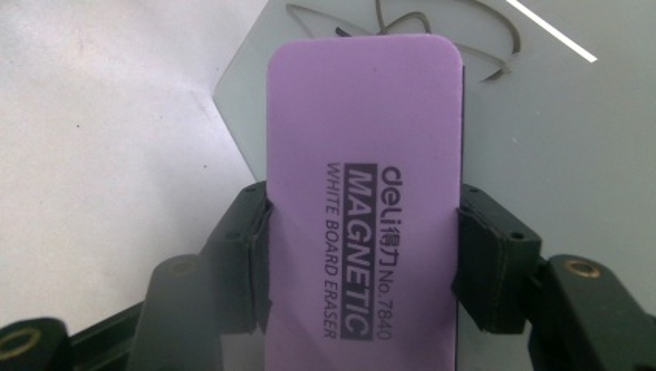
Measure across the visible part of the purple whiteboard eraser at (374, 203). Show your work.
True size ≈ 4.2 cm
Endpoints: (272, 202), (457, 204)
Size in the image = sqrt((457 - 272)^2 + (204 - 202)^2) = 185 px
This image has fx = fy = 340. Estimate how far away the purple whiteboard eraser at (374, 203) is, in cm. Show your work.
Distance = focal length * true size / size in the image = 340 * 4.2 / 185 = 7.7 cm
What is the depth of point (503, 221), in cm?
6.9
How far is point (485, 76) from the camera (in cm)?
9.8
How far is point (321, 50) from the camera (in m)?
0.08
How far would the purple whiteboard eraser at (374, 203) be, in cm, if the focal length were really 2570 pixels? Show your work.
Distance = focal length * true size / size in the image = 2570 * 4.2 / 185 = 58.3 cm
